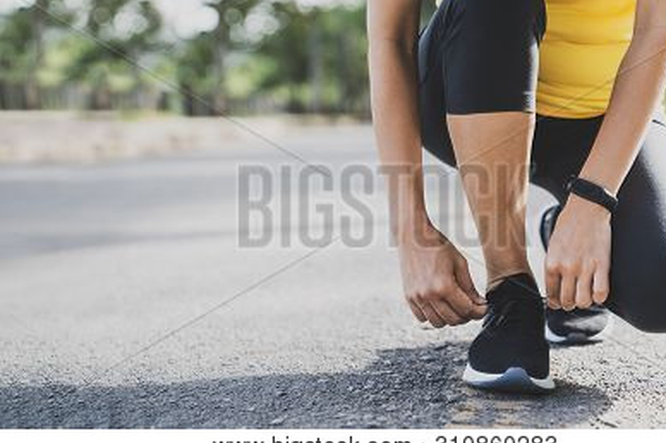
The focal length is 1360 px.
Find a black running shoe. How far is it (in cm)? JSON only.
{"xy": [575, 318], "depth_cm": 187.8}
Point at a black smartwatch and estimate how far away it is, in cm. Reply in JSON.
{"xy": [593, 193], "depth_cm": 156.7}
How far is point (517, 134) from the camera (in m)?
1.662
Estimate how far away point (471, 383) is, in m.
1.656
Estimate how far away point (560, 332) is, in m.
1.873
